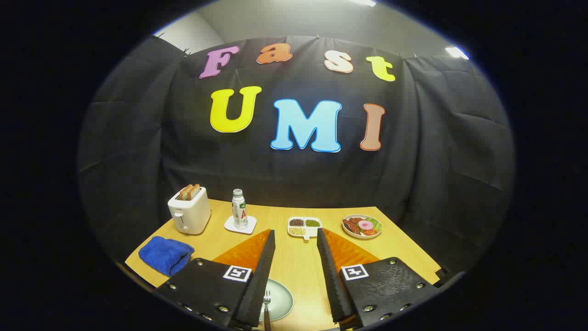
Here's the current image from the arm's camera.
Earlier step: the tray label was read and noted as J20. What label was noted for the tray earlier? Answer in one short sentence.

The tray label was noted as J20.

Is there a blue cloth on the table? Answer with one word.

Yes

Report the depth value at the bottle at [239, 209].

~49.0 centimetres

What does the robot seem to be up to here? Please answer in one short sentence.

It seems to be doing a tabletop task with food and dishes, perhaps preparing a meal.

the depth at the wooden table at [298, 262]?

~40.0 centimetres

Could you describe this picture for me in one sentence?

A fisheye view shows two gripper fingers over a wooden table set with kitchen items and food, in front of a black curtain decorated with colorful letters.

